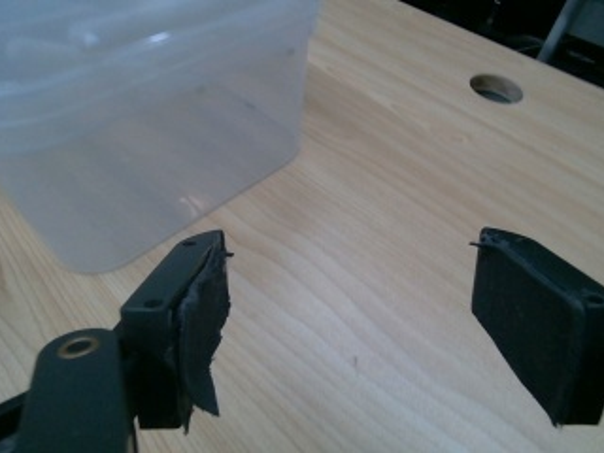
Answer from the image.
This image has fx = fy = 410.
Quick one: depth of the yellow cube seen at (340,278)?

There isn't a yellow cube in this view.

how far away is the box wall seen at (106,121) from the camera in this shot

Depth: 17.1 cm.

Which is at a greater distance from the camera, pixel (367,38) or pixel (267,34)?

Pixel (367,38), I'd say.

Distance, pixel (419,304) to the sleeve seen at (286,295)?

I can't tell, because I don't see any sleeve.

